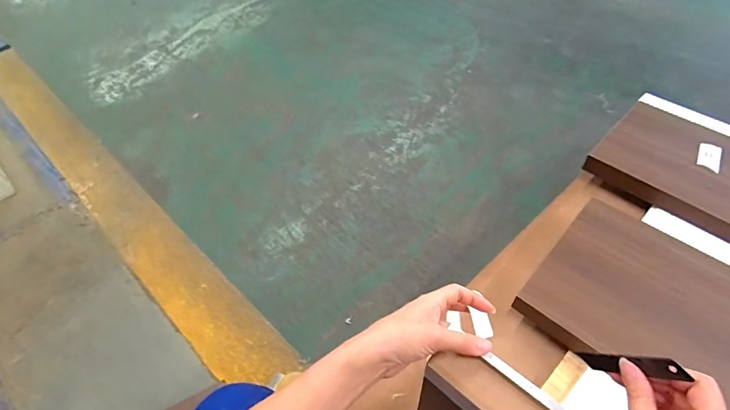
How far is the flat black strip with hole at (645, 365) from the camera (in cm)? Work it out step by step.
Edge pixels: (575, 353), (694, 381)
Real size ≈ 10.4 cm
Size in the image = √((694 − 575)² + (381 − 353)²) = 122 px
Focal length ≈ 400 px
Depth = focal length × real size / size in the image = 400 × 10.4 / 122 = 34.1 cm
